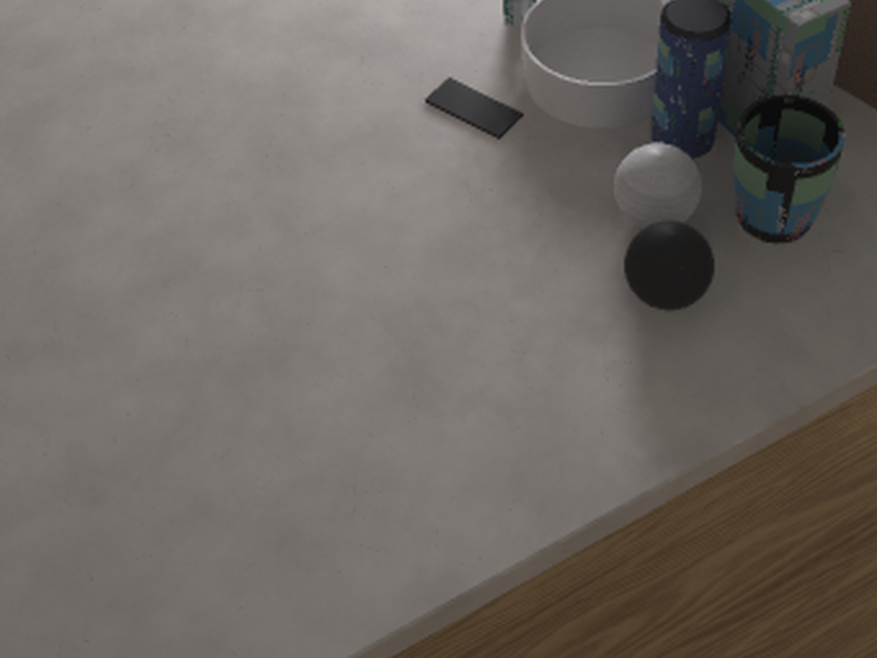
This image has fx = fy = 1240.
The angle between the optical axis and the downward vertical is 37 deg.
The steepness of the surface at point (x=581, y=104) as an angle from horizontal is 86 deg.
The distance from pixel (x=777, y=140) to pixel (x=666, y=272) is 164 millimeters.
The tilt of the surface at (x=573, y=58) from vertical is 90 deg.
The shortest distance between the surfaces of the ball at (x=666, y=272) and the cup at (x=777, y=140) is 50 millimeters.
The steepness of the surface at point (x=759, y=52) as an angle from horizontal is 90 deg.
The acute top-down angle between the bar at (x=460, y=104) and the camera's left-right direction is 39 deg.
